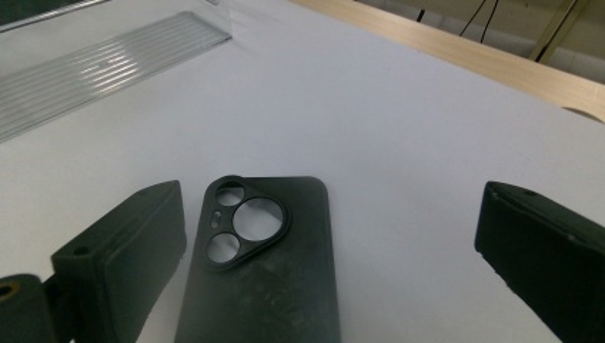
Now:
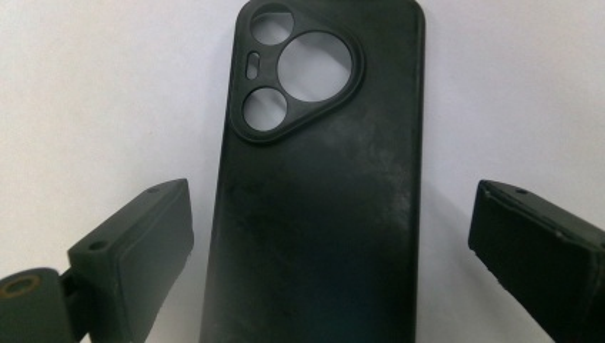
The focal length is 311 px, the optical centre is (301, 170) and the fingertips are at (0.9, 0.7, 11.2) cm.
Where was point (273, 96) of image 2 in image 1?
[228, 241]
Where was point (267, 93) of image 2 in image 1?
[224, 239]
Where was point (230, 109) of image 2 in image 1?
[196, 249]
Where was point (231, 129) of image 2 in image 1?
[197, 262]
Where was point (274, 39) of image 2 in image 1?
[231, 202]
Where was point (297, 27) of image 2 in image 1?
[246, 195]
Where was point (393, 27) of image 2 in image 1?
[307, 194]
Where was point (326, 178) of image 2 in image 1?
[268, 294]
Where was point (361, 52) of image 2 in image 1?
[288, 208]
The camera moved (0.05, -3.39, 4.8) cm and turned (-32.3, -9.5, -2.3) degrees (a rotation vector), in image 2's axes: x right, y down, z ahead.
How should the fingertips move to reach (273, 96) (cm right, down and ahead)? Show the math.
Same point in image 1: (228, 241)
Lens distortion: small
Corrected for the turn = (228, 241) rotated by (32.3, 9.5, 2.3) degrees = (281, 58)
Disparity in y = 58 - 96 = -38 px
Pixels from centre = 58 - 170 = -112 px
Depth = (focal length * move down - pixels from centre * move ahead) / disparity = (311 * (-3.39) - (-112) * 4.8) / (-38) = (-1054.29 - (-537.6)) / (-38) = -516.69 / (-38) = 13.6 cm
Right of the camera = (x - centre x) * depth / focal length = (273 - 301) * 13.6 / 311 = -1.2 cm
Down from the camera = (y - centre y) * depth / focal length = (96 - 170) * 13.6 / 311 = -3.2 cm
Offset = (right, down, depth) - fingertips = (-1.2, -3.2, 13.6) - (0.9, 0.7, 11.2) = (-2.1, -3.9, 2.4) cm
If I closed now, would that point be between the fingertips? no
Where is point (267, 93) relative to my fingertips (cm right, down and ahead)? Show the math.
Same point in image 1: (224, 239)
Lens distortion: small
Corrected for the turn = (224, 239) rotated by (32.3, 9.5, 2.3) degrees = (277, 56)
Disparity in y = 56 - 93 = -37 px
Pixels from centre = 56 - 170 = -114 px
Depth = (focal length * move down - pixels from centre * move ahead) / disparity = (311 * (-3.39) - (-114) * 4.8) / (-37) = (-1054.29 - (-547.2)) / (-37) = -507.09 / (-37) = 13.7 cm
Right of the camera = (x - centre x) * depth / focal length = (267 - 301) * 13.7 / 311 = -1.5 cm
Down from the camera = (y - centre y) * depth / focal length = (93 - 170) * 13.7 / 311 = -3.4 cm
Offset = (right, down, depth) - fingertips = (-1.5, -3.4, 13.7) - (0.9, 0.7, 11.2) = (-2.4, -4.1, 2.5) cm
If I closed now, would that point be between the fingertips? no
